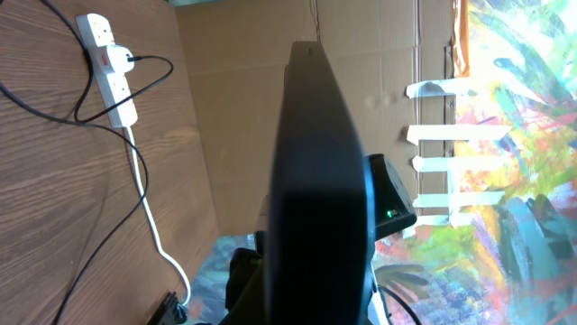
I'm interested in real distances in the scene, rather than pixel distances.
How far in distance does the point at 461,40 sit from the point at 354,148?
1078 millimetres

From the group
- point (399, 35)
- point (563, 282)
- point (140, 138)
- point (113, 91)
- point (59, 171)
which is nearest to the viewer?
point (59, 171)

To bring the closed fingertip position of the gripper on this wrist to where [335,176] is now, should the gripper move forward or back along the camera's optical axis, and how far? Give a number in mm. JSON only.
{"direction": "back", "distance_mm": 46}

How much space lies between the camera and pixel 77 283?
45.3 centimetres

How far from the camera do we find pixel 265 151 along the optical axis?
103.1 centimetres

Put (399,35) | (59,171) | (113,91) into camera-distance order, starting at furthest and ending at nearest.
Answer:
(399,35), (113,91), (59,171)

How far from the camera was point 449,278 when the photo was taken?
1.122 meters

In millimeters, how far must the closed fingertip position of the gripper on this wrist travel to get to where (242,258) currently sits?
122

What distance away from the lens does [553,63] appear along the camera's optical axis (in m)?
0.917

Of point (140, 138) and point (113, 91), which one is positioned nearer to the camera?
point (113, 91)

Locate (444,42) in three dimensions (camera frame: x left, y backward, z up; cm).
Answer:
(-49.2, -91.7, 37.9)

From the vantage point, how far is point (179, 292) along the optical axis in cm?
76.3

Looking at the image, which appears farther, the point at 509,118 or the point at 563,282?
the point at 563,282

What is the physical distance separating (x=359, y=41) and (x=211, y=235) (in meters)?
0.813

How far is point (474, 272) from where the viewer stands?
1111 mm

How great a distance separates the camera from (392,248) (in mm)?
1106

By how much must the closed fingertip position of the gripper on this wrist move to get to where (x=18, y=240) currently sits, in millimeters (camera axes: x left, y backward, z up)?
(348, -278, -66)

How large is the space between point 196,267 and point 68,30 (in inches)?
26.35

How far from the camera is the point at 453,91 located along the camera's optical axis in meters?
0.952

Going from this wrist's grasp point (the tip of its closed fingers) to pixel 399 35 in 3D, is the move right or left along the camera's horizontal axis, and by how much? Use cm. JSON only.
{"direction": "right", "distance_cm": 35.0}

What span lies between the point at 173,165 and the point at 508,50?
107.8cm

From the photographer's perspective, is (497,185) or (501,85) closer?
(501,85)

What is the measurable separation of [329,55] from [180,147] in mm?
546

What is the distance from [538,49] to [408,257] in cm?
81.3

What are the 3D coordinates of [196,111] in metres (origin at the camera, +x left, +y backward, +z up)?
(0.319, -1.002, 0.176)

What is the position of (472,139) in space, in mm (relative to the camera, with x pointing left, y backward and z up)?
(-624, -988, 80)

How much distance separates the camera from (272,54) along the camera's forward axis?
3.101ft
